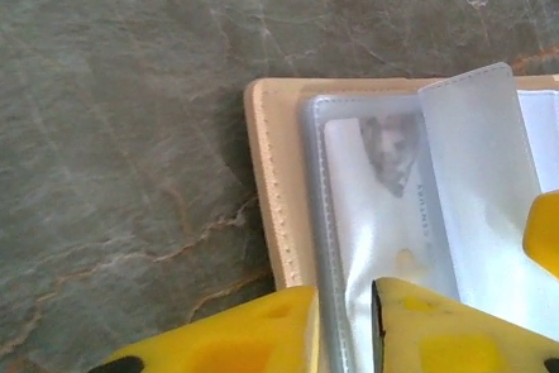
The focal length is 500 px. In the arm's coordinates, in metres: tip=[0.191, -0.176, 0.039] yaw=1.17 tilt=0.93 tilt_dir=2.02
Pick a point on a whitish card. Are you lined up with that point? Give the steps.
Whitish card: pixel (377, 198)
Going straight down, the gripper lands at: (260, 290)
Offset right in the image ≈ 0.026 m
Offset up in the image ≈ 0.022 m
Image right, in the arm's axes = (cos(yaw), sin(yaw)) = (cos(1.17), sin(1.17)) = (0.390, 0.921)
Image up, in the arm's axes = (-sin(yaw), cos(yaw)) = (-0.921, 0.390)
Move = offset right * image right + offset up * image up = 0.026 * (0.390, 0.921) + 0.022 * (-0.921, 0.390) = (-0.010, 0.033) m
New position = tip + move = (0.191, -0.176) + (-0.010, 0.033) = (0.181, -0.143) m
Length of the move = sqrt((-0.010)^2 + 0.033^2) = 0.034 m
Lined up (within 0.02 m)? 0.034 >= 0.02, so no
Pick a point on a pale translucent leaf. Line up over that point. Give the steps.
Pale translucent leaf: pixel (478, 172)
Going straight down, the gripper lands at: (260, 290)
Offset right in the image ≈ 0.043 m
Offset up in the image ≈ 0.028 m
Image right, in the arm's axes = (cos(yaw), sin(yaw)) = (cos(1.17), sin(1.17)) = (0.390, 0.921)
Image up, in the arm's axes = (-sin(yaw), cos(yaw)) = (-0.921, 0.390)
Move = offset right * image right + offset up * image up = 0.043 * (0.390, 0.921) + 0.028 * (-0.921, 0.390) = (-0.009, 0.051) m
New position = tip + move = (0.191, -0.176) + (-0.009, 0.051) = (0.182, -0.125) m
Length of the move = sqrt((-0.009)^2 + 0.051^2) = 0.052 m
Lined up before moving (within 0.02 m)? 0.052 >= 0.02, so no
